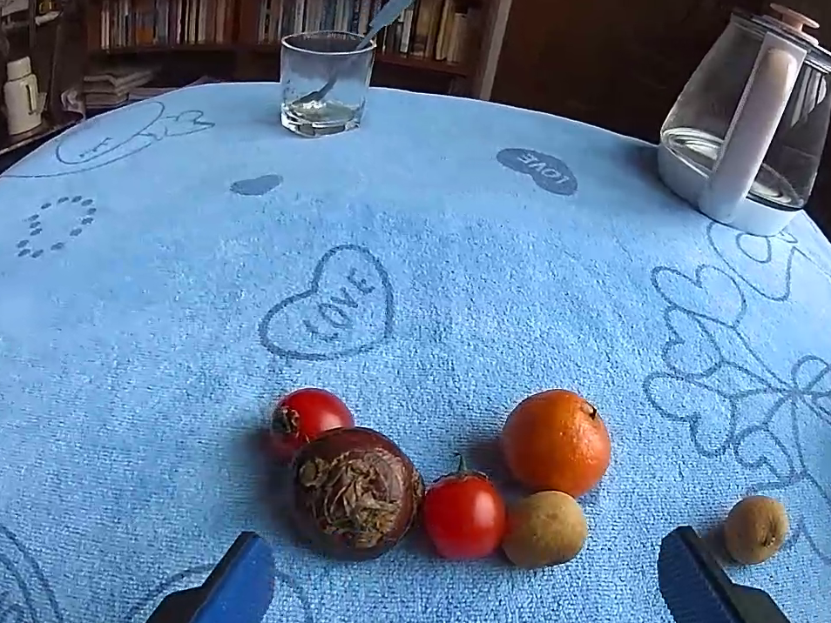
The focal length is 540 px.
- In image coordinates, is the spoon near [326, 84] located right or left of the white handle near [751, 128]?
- left
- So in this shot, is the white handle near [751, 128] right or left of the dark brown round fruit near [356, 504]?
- right
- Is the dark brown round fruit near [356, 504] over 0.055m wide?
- nope
